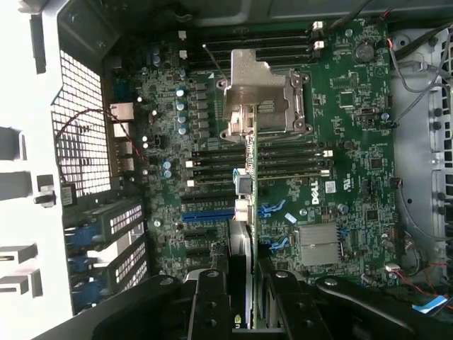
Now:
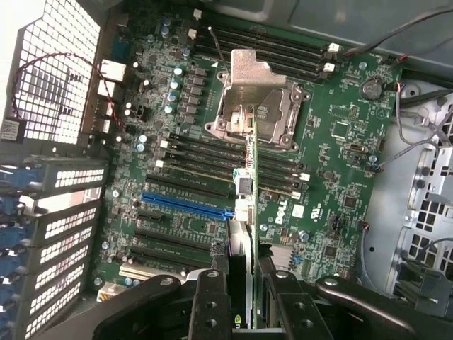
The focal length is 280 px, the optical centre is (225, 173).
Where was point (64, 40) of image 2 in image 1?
[77, 99]
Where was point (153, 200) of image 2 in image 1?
[194, 218]
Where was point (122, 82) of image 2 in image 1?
[134, 119]
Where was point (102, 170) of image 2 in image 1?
[139, 206]
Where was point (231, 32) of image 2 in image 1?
[216, 41]
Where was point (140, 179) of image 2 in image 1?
[175, 203]
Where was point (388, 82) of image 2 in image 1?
[377, 41]
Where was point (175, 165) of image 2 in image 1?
[205, 180]
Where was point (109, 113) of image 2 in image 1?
[129, 152]
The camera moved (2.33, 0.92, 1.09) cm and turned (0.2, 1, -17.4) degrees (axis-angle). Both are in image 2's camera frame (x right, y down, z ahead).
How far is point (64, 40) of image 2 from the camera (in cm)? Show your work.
In image 1: (77, 99)
Lens distortion: small
Without the rotation = (77, 99) rotated by (-0.2, -1, 17.4) degrees = (100, 58)
Parallax in x = 100 - 64 = 36 px
Pixels from centre = 100 - 225 = -125 px
Depth = (focal length * move right - pixels from centre * move ahead) / parallax = (280 * 2.33 - (-125) * 1.09) / 36 = (652.4 - (-136.25)) / 36 = 788.65 / 36 = 21.9 cm
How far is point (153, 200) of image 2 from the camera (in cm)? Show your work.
In image 1: (194, 218)
Lens distortion: small
Without the rotation = (194, 218) rotated by (-0.2, -1, 17.4) degrees = (177, 207)
Parallax in x = 177 - 153 = 24 px
Pixels from centre = 177 - 225 = -48 px
Depth = (focal length * move right - pixels from centre * move ahead) / parallax = (280 * 2.33 - (-48) * 1.09) / 24 = (652.4 - (-52.32)) / 24 = 704.72 / 24 = 29.4 cm
